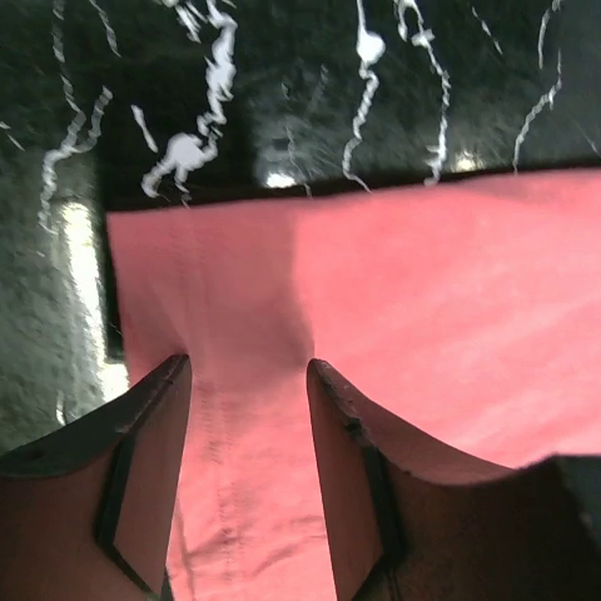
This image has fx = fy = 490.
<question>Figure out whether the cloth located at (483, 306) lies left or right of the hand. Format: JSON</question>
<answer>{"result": "right"}</answer>
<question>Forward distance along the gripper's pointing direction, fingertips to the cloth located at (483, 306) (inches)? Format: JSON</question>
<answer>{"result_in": 1.0}</answer>
